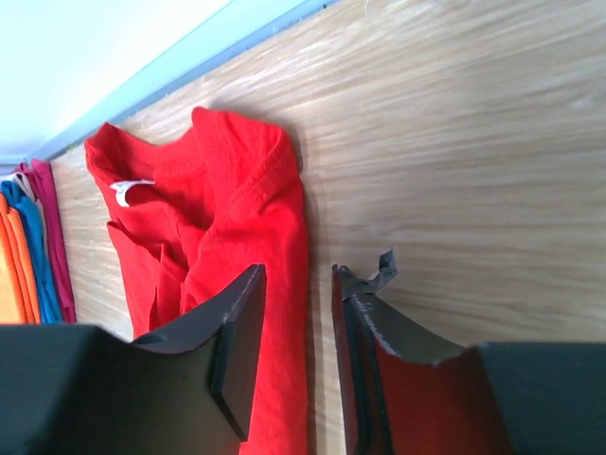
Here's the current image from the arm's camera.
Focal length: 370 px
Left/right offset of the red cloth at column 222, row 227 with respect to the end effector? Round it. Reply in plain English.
To line the gripper up with the red cloth at column 222, row 227, it needs to move 3 cm left.

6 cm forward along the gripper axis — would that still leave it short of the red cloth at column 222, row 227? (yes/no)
no

